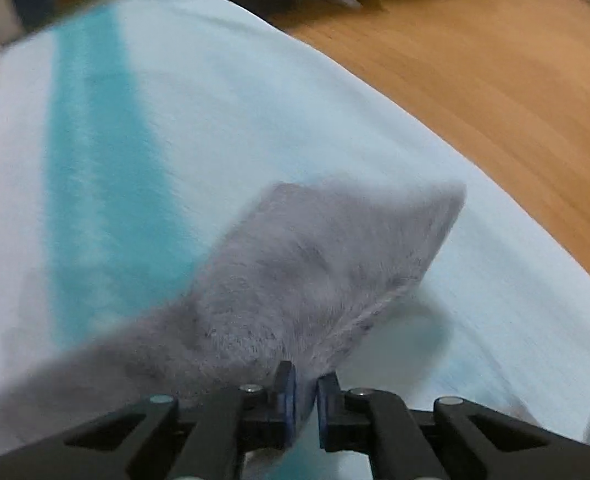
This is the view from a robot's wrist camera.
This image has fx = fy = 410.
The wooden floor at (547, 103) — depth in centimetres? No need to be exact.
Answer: approx. 85 cm
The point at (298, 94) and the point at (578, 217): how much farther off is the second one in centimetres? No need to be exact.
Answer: approx. 33 cm
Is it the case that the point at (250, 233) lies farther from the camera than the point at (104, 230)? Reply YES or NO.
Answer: NO
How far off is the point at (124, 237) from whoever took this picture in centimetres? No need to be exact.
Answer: approx. 23 cm
